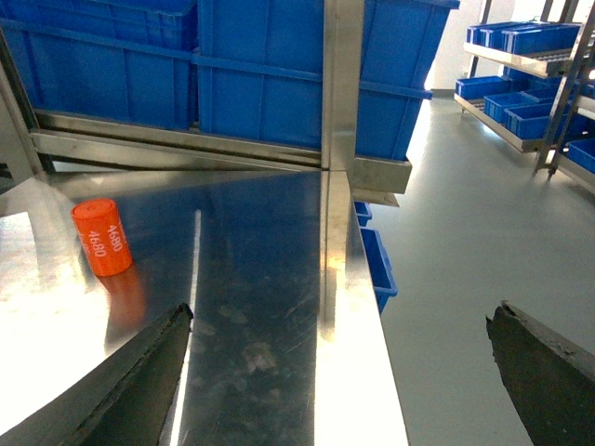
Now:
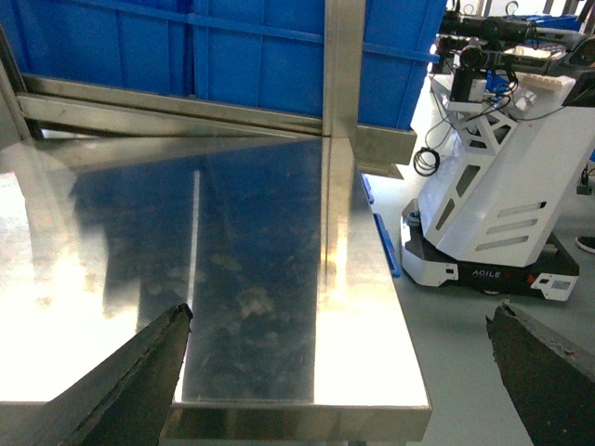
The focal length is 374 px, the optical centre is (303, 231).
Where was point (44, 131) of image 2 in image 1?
[55, 165]
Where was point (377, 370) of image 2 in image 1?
[368, 428]
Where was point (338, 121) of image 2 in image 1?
[336, 155]
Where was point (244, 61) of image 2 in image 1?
[246, 98]
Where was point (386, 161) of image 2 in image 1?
[382, 189]
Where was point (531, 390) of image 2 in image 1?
on the gripper
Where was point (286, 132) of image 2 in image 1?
[287, 164]
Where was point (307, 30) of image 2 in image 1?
[306, 69]
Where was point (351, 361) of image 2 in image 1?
[345, 419]
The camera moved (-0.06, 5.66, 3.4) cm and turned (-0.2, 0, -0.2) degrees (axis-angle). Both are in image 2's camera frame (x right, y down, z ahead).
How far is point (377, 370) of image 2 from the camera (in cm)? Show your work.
Same point in image 1: (368, 428)
Lens distortion: small
Without the rotation = (368, 428) rotated by (0.2, 0, 0.2) degrees = (367, 427)
Shift in y = 427 - 370 = 57 px
Pixels from centre = 427 - 231 = 196 px
Depth = (focal length * move down - pixels from centre * move ahead) / shift = (374 * 5.66 - 196 * 3.4) / 57 = (2116.84 - 666.4) / 57 = 1450.44 / 57 = 25.4 cm
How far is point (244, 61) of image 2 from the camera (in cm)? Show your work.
Same point in image 1: (246, 98)
Lens distortion: small
Without the rotation = (246, 98) rotated by (0.2, 0, 0.2) degrees = (246, 96)
Shift in y = 96 - 61 = 35 px
Pixels from centre = 96 - 231 = -135 px
Depth = (focal length * move down - pixels from centre * move ahead) / shift = (374 * 5.66 - (-135) * 3.4) / 35 = (2116.84 - (-459)) / 35 = 2575.84 / 35 = 73.6 cm
